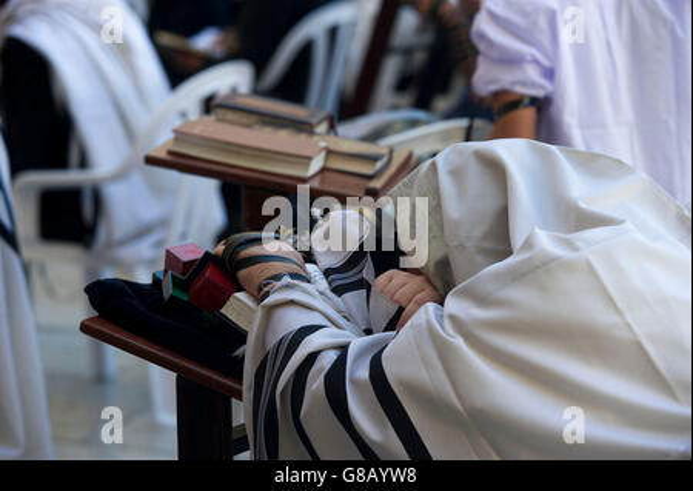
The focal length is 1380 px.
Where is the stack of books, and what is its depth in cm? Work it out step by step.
Location: (276, 139)
Endpoints: (177, 126), (405, 160)
Apparent size = √((405 − 177)² + (160 − 126)²) = 231 px
Actual size ≈ 46.6 cm
Distance = focal length × actual size / apparent size = 1380 × 46.6 / 231 = 278.4 cm
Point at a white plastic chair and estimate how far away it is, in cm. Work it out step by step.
Location: (91, 177)
Endpoints: (30, 263), (239, 60)
Apparent size = √((239 − 30)² + (263 − 60)²) = 291 px
Actual size ≈ 73.6 cm
Distance = focal length × actual size / apparent size = 1380 × 73.6 / 291 = 349.0 cm
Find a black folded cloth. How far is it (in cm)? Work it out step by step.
Location: (168, 323)
Endpoints: (87, 285), (242, 359)
Apparent size = √((242 − 87)² + (359 − 285)²) = 172 px
Actual size ≈ 26.8 cm
Distance = focal length × actual size / apparent size = 1380 × 26.8 / 172 = 215.0 cm
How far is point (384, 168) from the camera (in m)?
2.815
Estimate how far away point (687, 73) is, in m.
2.874
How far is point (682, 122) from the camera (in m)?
2.902
